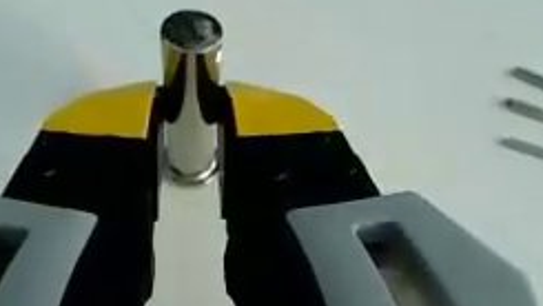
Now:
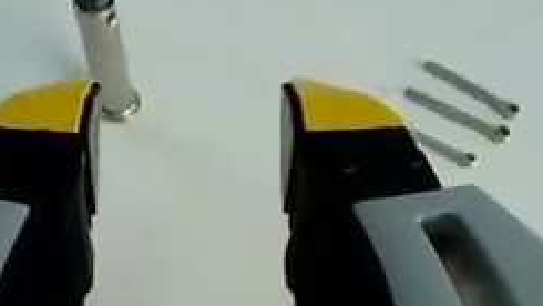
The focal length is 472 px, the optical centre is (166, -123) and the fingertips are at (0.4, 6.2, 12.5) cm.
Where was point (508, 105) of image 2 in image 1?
out of view
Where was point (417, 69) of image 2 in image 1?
[507, 78]
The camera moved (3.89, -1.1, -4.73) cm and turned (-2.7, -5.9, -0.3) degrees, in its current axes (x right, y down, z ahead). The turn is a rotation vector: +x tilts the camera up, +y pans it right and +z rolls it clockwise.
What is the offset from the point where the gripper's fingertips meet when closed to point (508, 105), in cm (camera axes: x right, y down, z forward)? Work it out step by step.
Same point in image 1: out of view, so can't triangulate
Estimated depth ≈ 14.7 cm
Right of the camera ≈ 14.9 cm
Down from the camera ≈ 9.9 cm
From the fingertips = (right, down, depth) - fingertips = (14.9, 9.9, 14.7) - (0.4, 6.2, 12.5) = (14.5, 3.7, 2.2) cm
Would closing now pinch that exact spot? no
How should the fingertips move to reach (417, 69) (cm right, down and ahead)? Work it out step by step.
Same point in image 1: (507, 78)
Lens distortion: too large to triangulate
Estimated depth ≈ 17.8 cm
Right of the camera ≈ 11.3 cm
Down from the camera ≈ 8.6 cm
From the fingertips = (right, down, depth) - fingertips = (11.3, 8.6, 17.8) - (0.4, 6.2, 12.5) = (10.9, 2.4, 5.3) cm
Would closing now pinch that exact spot? no
